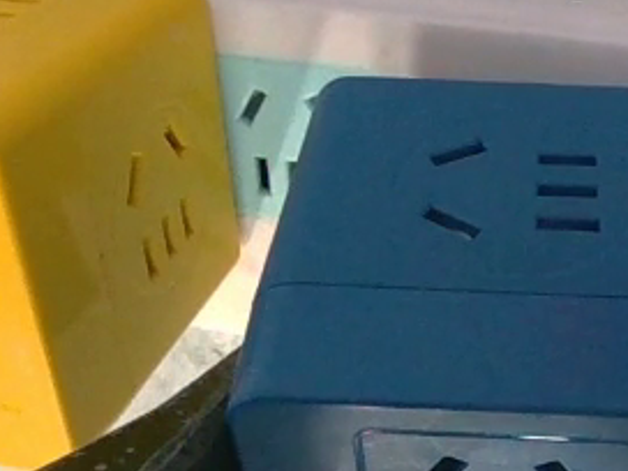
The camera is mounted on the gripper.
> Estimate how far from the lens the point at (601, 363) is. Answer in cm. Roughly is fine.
10
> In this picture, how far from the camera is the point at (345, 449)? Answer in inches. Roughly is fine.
4
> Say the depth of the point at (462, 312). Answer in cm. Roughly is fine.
11
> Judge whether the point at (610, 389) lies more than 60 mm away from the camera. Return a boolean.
True
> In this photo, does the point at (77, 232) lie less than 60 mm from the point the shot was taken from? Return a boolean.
False
